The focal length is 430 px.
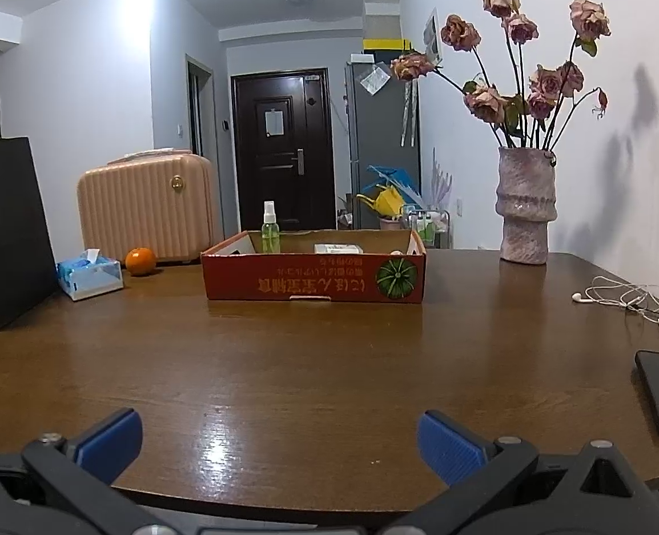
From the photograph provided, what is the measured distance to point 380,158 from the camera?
10.898ft

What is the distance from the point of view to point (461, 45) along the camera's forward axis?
686mm

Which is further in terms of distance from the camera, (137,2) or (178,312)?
(137,2)

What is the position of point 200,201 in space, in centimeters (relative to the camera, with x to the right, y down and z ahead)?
(-26.8, -14.2, 86.3)

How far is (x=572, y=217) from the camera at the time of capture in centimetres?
96.6

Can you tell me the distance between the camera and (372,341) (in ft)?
1.554

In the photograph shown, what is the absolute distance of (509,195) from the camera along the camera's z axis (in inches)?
32.10

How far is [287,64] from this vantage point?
15.538ft

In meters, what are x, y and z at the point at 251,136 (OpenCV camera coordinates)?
(-0.917, -1.612, 4.970)

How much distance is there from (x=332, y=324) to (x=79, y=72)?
338.7 cm

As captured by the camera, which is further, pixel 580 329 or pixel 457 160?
pixel 457 160

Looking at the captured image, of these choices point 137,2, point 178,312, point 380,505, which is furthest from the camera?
point 137,2

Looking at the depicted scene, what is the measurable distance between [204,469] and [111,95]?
3.314 m

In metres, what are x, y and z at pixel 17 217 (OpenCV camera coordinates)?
(-0.556, -0.106, 0.615)

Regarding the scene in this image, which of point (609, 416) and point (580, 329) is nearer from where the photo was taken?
point (609, 416)

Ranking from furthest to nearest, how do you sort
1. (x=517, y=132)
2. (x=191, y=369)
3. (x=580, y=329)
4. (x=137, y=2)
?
(x=137, y=2) → (x=517, y=132) → (x=580, y=329) → (x=191, y=369)

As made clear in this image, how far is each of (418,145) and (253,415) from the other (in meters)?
3.243

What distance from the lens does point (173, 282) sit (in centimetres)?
74.4

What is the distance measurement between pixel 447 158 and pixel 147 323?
218.5 centimetres

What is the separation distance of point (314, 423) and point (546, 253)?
28.65 inches

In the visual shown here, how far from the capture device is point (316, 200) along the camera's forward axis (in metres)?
5.137

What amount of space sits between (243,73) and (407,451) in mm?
5266

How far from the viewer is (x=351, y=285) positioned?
1.966ft
